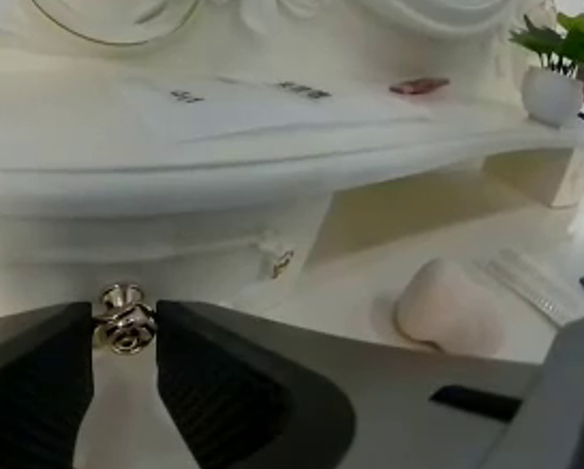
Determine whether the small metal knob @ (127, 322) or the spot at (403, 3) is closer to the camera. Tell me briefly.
the small metal knob @ (127, 322)

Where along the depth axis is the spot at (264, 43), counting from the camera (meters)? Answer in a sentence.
It's about 0.19 m away.

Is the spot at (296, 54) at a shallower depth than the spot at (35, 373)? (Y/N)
N

